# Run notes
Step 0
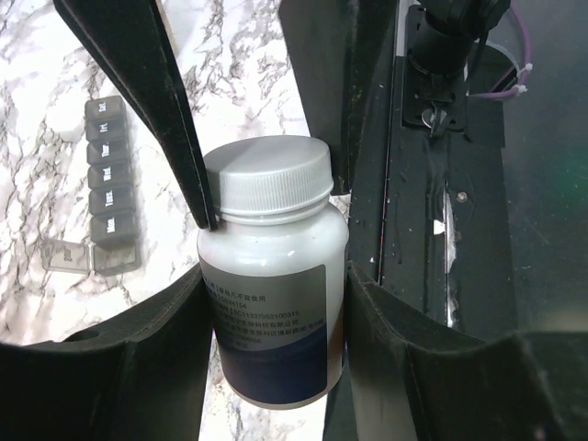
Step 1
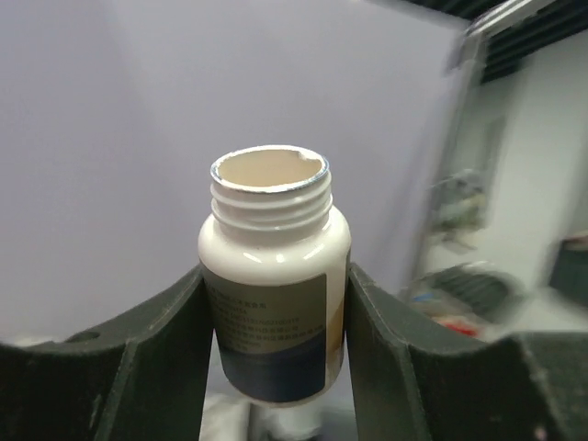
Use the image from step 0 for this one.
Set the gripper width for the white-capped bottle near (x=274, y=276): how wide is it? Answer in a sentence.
The width across the white-capped bottle near (x=274, y=276) works out to 4.4 cm.
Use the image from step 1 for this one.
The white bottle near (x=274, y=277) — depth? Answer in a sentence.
The white bottle near (x=274, y=277) appears at a camera distance of 9.9 cm.
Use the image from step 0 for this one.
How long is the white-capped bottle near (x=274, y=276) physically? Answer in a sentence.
At full length, the white-capped bottle near (x=274, y=276) measures close to 9.3 cm.
